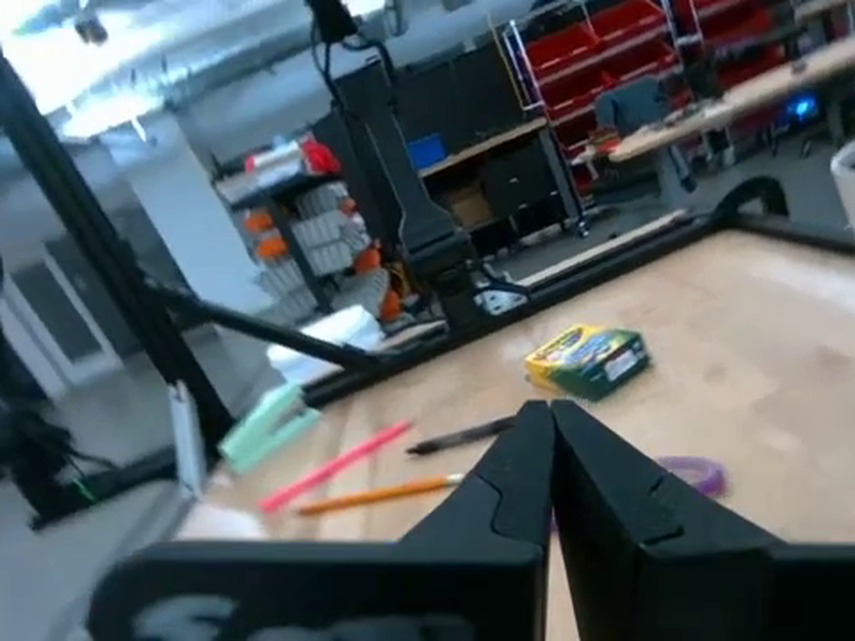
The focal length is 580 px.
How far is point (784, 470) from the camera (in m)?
0.332
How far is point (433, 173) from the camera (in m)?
4.614
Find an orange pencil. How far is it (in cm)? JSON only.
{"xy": [430, 483], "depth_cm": 46.9}
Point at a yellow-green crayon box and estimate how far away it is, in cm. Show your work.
Pixel: (592, 357)
Opposite edges: (548, 388), (631, 331)
Size in pixels = sqrt((631 - 548)**2 + (388 - 331)**2) = 101 px
Physical size ~ 9.0 cm
Distance from the camera = focal length * physical size / size in pixels = 580 * 9.0 / 101 = 51.7 cm
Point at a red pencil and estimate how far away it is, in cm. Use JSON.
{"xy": [394, 430], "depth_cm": 59.5}
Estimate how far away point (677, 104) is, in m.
3.163
